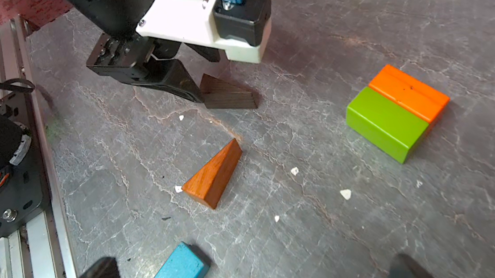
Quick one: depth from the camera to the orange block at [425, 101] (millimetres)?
256 millimeters
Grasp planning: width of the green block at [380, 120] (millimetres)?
38 millimeters
